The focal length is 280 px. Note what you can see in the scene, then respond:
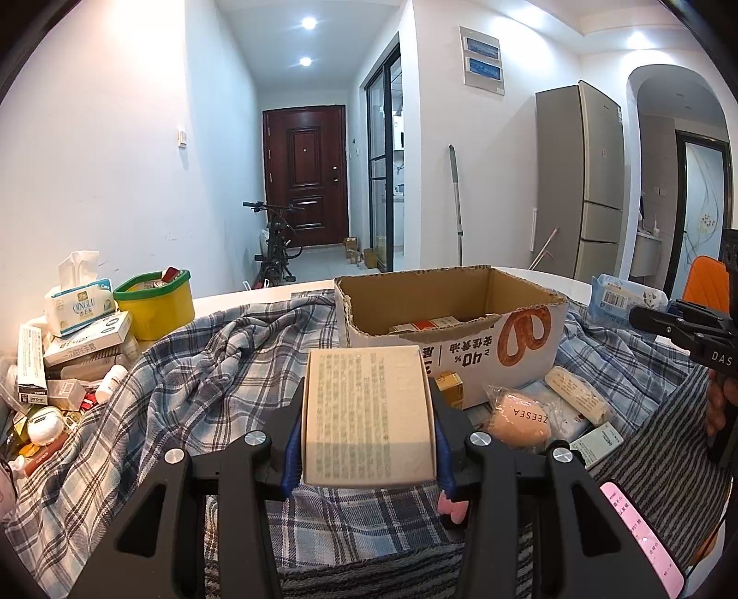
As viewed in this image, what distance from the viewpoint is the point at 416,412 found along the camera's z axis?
9.0cm

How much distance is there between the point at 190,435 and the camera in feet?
0.642

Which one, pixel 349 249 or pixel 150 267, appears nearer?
pixel 150 267

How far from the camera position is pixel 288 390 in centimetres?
26.9

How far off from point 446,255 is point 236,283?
1.537 meters

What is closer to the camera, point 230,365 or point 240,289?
point 230,365

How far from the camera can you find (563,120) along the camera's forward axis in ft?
3.881

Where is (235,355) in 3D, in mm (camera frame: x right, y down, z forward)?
(-151, 51, 295)

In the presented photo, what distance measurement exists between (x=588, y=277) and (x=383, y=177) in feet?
6.482

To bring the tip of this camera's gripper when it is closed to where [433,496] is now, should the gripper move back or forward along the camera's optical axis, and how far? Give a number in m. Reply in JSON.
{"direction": "forward", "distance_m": 0.038}

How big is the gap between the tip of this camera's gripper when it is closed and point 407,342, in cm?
7.3

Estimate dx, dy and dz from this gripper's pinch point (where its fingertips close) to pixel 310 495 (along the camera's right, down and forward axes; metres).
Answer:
(-0.039, 0.090, 0.029)

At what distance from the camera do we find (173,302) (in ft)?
1.180

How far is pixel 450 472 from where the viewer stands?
69mm

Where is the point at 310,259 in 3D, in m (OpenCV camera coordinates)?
(-0.752, -0.679, 3.593)

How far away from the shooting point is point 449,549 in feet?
0.346

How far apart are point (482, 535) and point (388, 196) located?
8.836 feet

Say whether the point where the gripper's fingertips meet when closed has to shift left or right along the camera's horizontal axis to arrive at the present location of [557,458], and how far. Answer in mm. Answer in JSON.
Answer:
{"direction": "right", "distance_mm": 57}

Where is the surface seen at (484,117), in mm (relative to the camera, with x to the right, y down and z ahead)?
(737, -1240, 1387)

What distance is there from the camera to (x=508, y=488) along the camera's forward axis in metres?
0.056

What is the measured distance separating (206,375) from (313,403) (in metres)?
0.239

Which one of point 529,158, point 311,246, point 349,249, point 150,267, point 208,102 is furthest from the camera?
point 311,246

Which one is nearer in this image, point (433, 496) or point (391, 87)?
point (433, 496)

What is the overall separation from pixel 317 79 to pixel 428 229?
9.874ft

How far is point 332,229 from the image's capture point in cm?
407.8

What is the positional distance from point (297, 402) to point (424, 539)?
136mm

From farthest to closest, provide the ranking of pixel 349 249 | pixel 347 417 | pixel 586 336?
1. pixel 349 249
2. pixel 586 336
3. pixel 347 417
